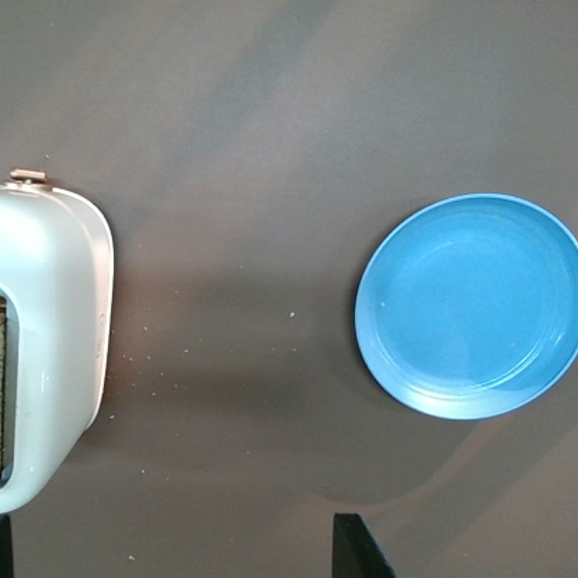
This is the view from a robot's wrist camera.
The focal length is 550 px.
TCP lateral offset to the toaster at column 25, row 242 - Left 103 millimeters
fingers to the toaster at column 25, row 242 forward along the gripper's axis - 179 millimeters
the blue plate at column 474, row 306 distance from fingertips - 411 millimeters
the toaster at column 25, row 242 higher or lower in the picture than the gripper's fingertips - Higher
